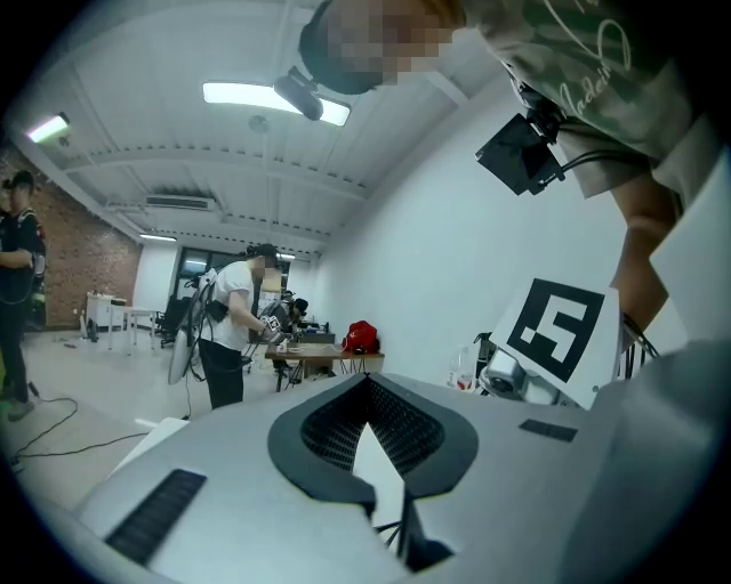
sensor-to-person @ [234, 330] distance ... 3.1 feet
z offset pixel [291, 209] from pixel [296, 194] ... 1.4 feet
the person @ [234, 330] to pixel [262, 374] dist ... 6.5 feet
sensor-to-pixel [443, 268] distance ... 3.6 feet
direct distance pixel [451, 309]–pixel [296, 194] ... 9.4 feet
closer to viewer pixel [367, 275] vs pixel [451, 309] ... pixel [451, 309]
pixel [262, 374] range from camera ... 7.9 feet
